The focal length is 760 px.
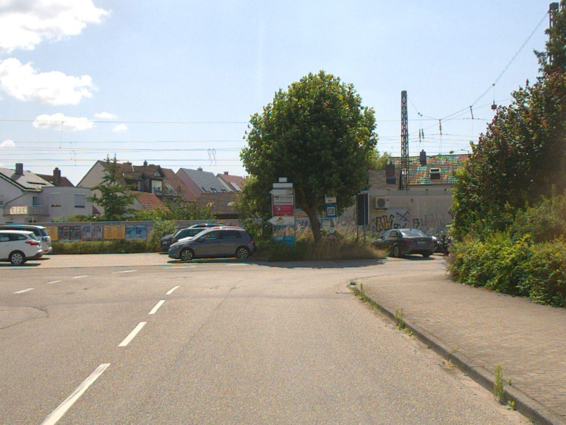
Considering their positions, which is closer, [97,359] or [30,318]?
[97,359]

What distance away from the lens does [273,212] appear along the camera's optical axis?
4089 cm

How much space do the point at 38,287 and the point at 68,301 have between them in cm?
545

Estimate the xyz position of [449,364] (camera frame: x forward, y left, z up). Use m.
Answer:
(8.91, -1.96, -1.69)

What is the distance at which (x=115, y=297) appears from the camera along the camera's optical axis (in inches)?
759

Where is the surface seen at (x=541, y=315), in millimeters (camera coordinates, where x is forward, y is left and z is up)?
(12080, -4104, -1560)

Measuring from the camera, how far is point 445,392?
7267mm

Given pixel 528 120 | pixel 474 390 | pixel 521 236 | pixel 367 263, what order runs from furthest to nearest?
1. pixel 367 263
2. pixel 528 120
3. pixel 521 236
4. pixel 474 390

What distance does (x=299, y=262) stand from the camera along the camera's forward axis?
34931mm

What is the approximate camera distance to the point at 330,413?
6536mm

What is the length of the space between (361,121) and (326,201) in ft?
16.4

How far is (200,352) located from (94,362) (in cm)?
131

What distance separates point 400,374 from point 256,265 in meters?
25.6

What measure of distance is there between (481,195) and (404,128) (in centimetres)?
4448

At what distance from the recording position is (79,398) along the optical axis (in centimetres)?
714

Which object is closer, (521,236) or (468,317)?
(468,317)

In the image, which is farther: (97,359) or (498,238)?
(498,238)

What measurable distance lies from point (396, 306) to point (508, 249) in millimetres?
3549

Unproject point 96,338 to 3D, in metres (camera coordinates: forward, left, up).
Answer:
(11.43, 2.81, -1.81)

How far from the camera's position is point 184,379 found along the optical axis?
796 centimetres

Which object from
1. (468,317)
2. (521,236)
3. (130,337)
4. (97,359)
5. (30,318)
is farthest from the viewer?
(521,236)

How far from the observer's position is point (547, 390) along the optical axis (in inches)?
266

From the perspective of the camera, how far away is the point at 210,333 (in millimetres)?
11583
